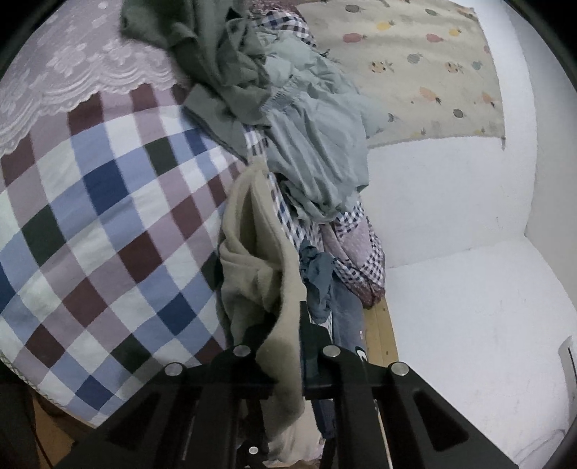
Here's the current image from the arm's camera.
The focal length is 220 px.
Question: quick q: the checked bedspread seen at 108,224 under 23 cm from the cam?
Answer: yes

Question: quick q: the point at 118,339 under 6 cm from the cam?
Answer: no

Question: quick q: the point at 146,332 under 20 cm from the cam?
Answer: yes

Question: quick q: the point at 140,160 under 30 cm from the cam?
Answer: yes

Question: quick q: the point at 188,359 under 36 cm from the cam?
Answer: yes

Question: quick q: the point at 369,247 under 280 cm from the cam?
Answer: yes

